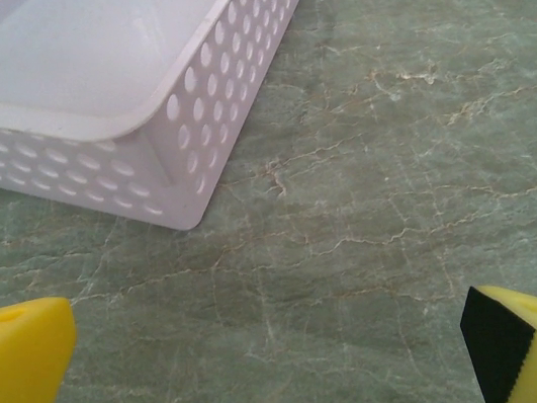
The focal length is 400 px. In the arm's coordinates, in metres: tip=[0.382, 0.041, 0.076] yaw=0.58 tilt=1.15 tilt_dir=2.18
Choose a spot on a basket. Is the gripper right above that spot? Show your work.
Basket: at (110, 43)
Spot straight below the gripper: (282, 372)
Gap right in the image: about -0.117 m
Gap up in the image: about 0.213 m
Image right, in the arm's axes = (cos(yaw), sin(yaw)) = (cos(0.58), sin(0.58)) = (0.836, 0.548)
Image up, in the arm's axes = (-sin(yaw), cos(yaw)) = (-0.548, 0.836)
Move = gap right * image right + gap up * image up = -0.117 * (0.836, 0.548) + 0.213 * (-0.548, 0.836) = (-0.215, 0.114) m
New position = tip + move = (0.382, 0.041) + (-0.215, 0.114) = (0.167, 0.155) m
Length of the move = sqrt((-0.215)^2 + 0.114^2) = 0.243 m
Lined up (within 0.02 m)? 0.243 >= 0.02, so no
